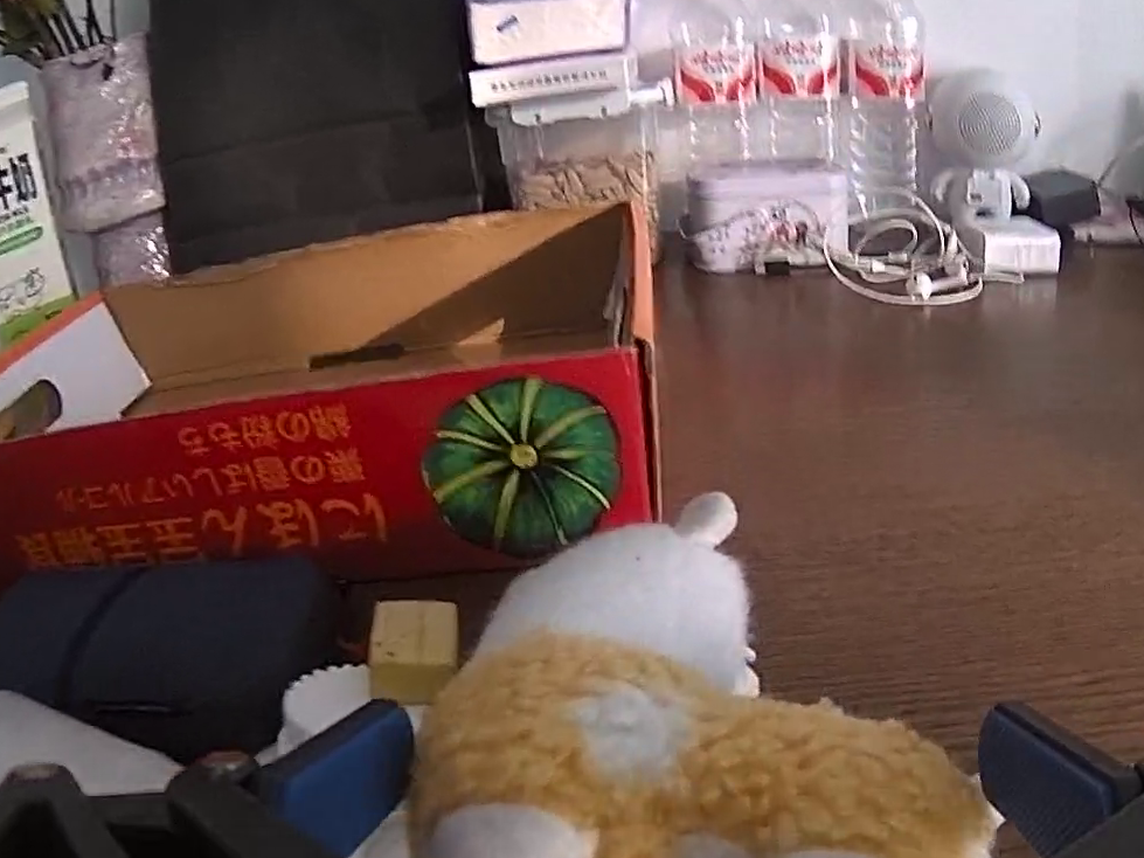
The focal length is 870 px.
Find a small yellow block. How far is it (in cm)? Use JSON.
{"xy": [415, 632], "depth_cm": 20.3}
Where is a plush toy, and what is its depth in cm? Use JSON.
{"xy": [603, 786], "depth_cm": 11.4}
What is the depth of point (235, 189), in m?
0.546
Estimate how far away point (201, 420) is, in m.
0.230
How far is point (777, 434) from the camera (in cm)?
34.5
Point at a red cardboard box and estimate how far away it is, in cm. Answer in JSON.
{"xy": [421, 401], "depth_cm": 23.6}
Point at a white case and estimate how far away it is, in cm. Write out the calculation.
Location: (753, 216)
Endpoints: (687, 217), (846, 217)
Size in the image = 846 − 687 = 159 px
Physical size ≈ 10.5 cm
Distance = focal length × physical size ÷ size in the image = 870 × 10.5 ÷ 159 = 57.5 cm
